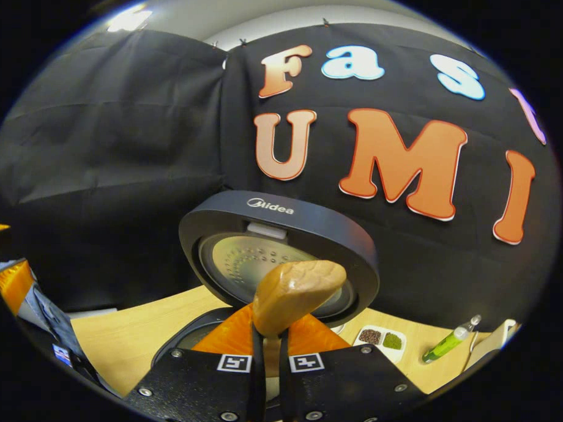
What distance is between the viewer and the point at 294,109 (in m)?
0.615

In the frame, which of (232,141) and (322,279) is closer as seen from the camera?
(322,279)

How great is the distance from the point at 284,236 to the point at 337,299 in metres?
0.128

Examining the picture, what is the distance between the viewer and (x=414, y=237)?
0.490 meters

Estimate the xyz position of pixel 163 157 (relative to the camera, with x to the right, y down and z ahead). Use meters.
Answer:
(-0.607, -0.321, 0.850)

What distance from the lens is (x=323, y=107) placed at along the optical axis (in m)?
0.554

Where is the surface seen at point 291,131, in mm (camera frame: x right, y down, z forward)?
(41, -328, 660)

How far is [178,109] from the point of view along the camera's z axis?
0.783 metres

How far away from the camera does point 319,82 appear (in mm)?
526

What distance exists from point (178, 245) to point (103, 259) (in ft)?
1.601

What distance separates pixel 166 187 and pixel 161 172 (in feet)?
0.329

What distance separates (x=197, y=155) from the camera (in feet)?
2.708

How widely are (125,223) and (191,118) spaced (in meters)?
0.652

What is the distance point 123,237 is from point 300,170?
0.848m

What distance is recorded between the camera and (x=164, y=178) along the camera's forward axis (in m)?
0.865

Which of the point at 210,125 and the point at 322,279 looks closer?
the point at 322,279

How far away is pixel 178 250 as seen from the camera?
40.45 inches

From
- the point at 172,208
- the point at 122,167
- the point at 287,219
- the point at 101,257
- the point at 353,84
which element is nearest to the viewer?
the point at 287,219

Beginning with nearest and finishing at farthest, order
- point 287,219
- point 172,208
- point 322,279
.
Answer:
point 322,279
point 287,219
point 172,208

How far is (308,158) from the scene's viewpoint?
0.632 metres

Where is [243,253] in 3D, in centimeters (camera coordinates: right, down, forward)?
(-4.0, 5.2, 20.5)

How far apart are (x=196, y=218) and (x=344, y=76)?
2.166 ft

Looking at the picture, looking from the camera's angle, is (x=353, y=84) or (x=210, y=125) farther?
(x=210, y=125)
